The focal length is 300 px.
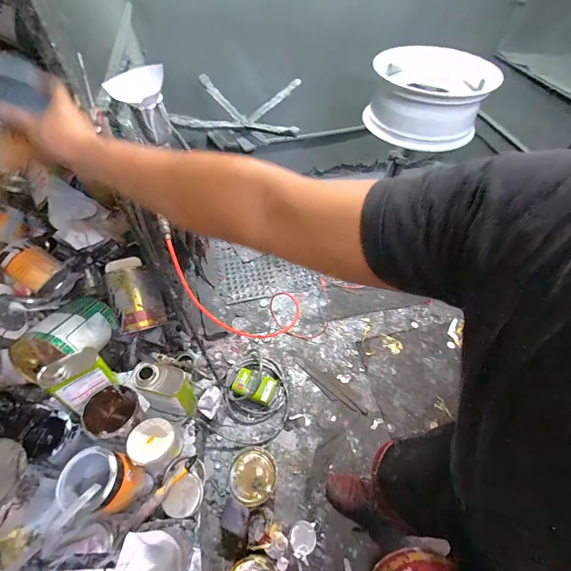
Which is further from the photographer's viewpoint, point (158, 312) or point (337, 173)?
point (337, 173)

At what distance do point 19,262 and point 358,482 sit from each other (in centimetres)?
140.4

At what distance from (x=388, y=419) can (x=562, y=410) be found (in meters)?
0.91

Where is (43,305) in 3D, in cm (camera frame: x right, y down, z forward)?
(-68.3, 5.7, 85.2)

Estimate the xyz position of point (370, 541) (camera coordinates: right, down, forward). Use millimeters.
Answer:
(311, 935, 1104)

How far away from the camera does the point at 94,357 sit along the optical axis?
27.73 inches

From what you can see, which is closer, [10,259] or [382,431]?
[10,259]

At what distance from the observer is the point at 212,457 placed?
1247 mm

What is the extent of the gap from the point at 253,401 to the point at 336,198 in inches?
48.86

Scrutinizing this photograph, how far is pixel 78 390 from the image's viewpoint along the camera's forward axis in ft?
2.26

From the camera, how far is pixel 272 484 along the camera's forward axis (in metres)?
1.02

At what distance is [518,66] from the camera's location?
1.85 m

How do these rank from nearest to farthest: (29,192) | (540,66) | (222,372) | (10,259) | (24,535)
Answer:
(24,535), (10,259), (29,192), (222,372), (540,66)

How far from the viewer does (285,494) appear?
117.4cm

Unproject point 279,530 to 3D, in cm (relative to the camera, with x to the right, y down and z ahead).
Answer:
(-2.4, 90.1, 110.9)

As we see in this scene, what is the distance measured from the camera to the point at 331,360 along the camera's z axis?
1543mm

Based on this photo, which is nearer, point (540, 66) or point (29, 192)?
point (29, 192)

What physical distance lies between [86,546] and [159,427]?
23.8 cm

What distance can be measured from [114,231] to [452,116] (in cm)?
133.9

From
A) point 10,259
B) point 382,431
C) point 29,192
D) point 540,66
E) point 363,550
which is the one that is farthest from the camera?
point 540,66

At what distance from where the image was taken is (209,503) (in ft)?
3.76

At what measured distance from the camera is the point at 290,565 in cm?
106.0

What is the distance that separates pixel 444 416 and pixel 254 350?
3.108 feet
